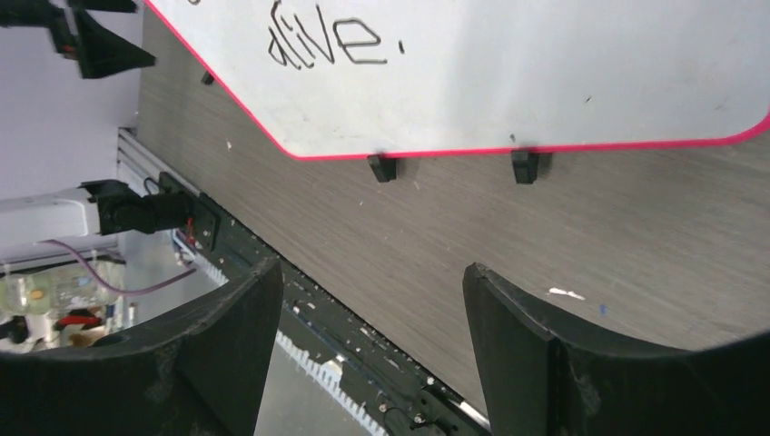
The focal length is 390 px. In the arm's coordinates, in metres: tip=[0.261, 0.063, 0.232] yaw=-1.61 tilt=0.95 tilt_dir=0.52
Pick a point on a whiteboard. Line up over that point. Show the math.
Whiteboard: pixel (399, 77)
Going straight down, the gripper lands at: (534, 220)
Offset right in the image ≈ -0.075 m
Offset up in the image ≈ 0.109 m
Image right, in the arm's axes = (cos(yaw), sin(yaw)) = (cos(-1.61), sin(-1.61)) = (-0.039, -0.999)
Image up, in the arm's axes = (-sin(yaw), cos(yaw)) = (0.999, -0.039)
Move = offset right · image right + offset up · image up = -0.075 · (-0.039, -0.999) + 0.109 · (0.999, -0.039) = (0.112, 0.071) m
Goal = tip + move = (0.261, 0.063) + (0.112, 0.071) = (0.373, 0.134) m
Distance to move = √(0.112² + 0.071²) = 0.133 m
Lined up before the move (within 0.02 m)? 0.133 ≥ 0.02, so no
